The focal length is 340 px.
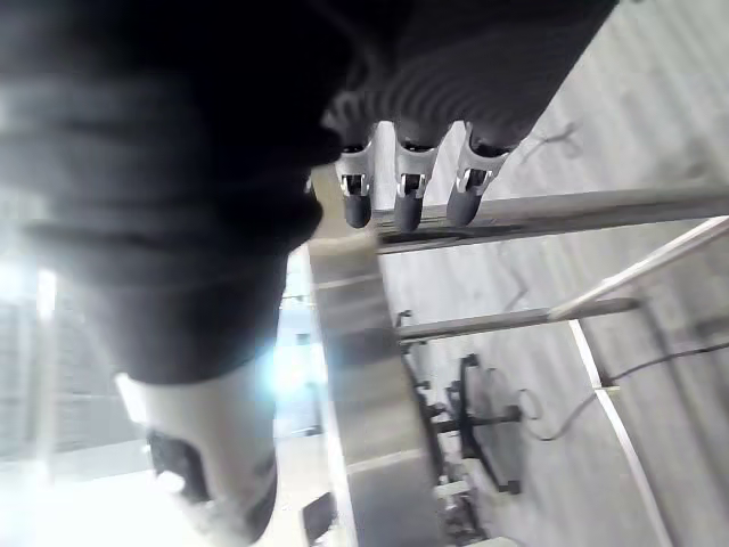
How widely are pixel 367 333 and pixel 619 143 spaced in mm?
868

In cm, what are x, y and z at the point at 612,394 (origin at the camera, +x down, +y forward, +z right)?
(25.0, 79.7, 59.3)

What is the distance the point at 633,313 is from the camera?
743 mm

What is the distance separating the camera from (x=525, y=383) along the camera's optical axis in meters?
1.07

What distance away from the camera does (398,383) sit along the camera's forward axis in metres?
0.13

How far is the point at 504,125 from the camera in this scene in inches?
3.40

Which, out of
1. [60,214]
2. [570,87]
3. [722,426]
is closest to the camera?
[60,214]

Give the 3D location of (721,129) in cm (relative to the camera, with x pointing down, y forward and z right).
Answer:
(-26.5, 56.2, 61.4)

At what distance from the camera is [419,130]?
0.09 meters

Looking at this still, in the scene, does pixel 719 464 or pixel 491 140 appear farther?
pixel 719 464

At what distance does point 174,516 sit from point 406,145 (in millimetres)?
128

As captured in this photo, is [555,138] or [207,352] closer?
[207,352]

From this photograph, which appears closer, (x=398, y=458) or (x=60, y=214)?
(x=60, y=214)

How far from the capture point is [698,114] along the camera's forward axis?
589 mm

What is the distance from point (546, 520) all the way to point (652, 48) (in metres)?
1.22

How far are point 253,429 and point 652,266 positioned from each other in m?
0.69

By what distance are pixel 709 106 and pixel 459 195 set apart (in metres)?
0.76

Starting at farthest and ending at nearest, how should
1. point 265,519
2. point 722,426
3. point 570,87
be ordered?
point 570,87
point 722,426
point 265,519

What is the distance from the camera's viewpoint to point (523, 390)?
42.56 inches

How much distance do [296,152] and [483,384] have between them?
1361 millimetres

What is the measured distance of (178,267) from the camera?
0.06m

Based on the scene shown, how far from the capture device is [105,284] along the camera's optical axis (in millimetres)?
56

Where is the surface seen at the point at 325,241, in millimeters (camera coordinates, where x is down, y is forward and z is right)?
(-31, 234, -21)
